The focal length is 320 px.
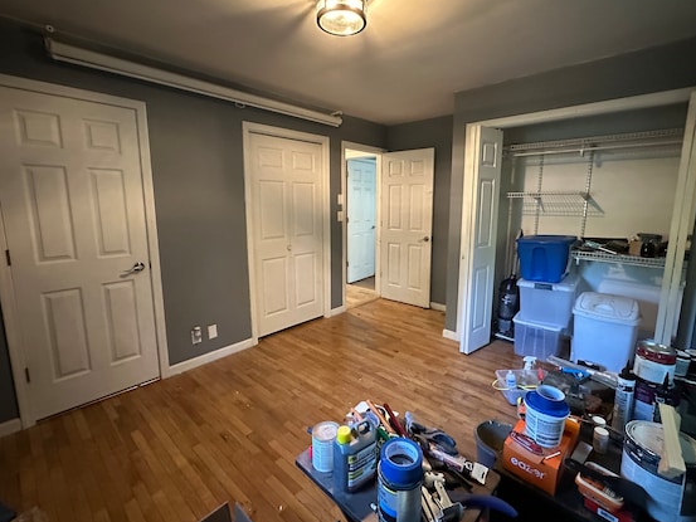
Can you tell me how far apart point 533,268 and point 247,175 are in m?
2.67

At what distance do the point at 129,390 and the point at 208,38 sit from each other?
254 centimetres

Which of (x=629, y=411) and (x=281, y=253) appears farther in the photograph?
(x=281, y=253)

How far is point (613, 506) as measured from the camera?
757 millimetres

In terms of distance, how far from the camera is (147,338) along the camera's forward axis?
2.59 metres

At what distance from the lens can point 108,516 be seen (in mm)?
1578

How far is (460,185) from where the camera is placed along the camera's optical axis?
3.04 meters

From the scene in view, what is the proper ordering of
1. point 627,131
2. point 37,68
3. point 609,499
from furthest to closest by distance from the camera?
point 627,131 → point 37,68 → point 609,499

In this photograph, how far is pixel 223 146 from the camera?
9.13ft

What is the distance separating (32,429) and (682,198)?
4152mm

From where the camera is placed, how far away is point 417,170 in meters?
4.03

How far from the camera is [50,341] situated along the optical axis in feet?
7.23

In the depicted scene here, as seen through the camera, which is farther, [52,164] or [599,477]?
[52,164]

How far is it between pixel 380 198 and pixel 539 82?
232cm

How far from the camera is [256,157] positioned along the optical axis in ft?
10.0

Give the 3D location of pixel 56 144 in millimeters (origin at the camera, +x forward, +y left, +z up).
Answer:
(2074, 1816, 739)

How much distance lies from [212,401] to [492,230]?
107 inches

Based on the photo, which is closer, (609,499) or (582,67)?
(609,499)

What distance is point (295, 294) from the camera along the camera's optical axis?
11.9ft

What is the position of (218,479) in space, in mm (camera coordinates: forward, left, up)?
(1753, 665, -1130)

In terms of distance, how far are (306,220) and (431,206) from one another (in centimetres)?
158

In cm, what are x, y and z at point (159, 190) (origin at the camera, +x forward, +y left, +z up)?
(250, 142, 54)

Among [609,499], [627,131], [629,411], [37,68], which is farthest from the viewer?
[627,131]
